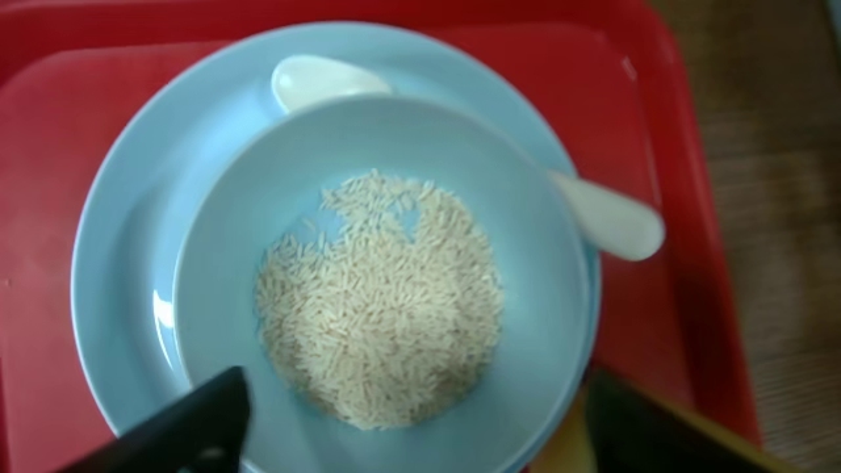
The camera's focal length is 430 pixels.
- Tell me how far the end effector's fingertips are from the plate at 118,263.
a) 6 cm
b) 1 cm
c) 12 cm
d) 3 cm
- c
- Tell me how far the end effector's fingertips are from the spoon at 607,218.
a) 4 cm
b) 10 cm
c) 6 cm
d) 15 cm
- b
